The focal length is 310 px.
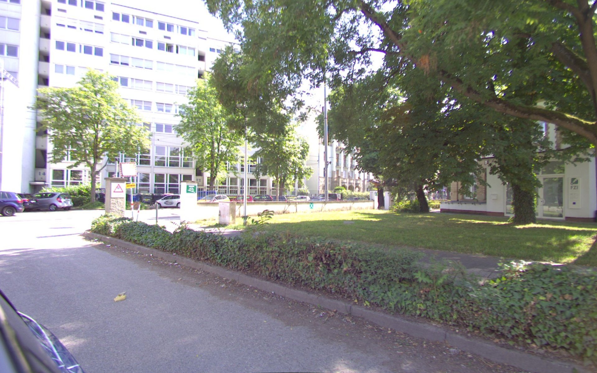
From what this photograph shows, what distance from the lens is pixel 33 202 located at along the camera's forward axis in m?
19.8

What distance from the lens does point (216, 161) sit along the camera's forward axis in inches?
1481

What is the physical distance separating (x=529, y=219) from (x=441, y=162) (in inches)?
233

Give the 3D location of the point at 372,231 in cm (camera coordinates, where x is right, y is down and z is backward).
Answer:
(264, 148, -1040)

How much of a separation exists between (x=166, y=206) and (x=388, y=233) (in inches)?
1146

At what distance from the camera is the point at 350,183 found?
235 feet

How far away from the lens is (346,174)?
73.5 m

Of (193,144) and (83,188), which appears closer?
(83,188)

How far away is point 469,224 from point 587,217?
302 inches

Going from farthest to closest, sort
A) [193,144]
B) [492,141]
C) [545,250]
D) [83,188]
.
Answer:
[193,144]
[83,188]
[492,141]
[545,250]

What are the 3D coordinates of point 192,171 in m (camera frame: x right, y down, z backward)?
(-14.49, -1.93, -44.07)

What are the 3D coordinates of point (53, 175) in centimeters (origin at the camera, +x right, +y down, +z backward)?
(-2925, -121, -3778)

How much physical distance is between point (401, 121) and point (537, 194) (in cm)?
548

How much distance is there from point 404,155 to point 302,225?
473cm

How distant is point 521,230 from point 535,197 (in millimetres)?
2173

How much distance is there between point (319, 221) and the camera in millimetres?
14967

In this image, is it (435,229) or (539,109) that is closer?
(539,109)

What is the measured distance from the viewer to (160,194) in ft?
140

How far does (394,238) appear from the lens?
27.3ft

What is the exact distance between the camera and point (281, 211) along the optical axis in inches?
723

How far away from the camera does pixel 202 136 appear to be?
35418mm

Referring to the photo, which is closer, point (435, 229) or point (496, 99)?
point (496, 99)

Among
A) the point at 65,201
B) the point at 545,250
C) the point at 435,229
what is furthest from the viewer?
the point at 65,201
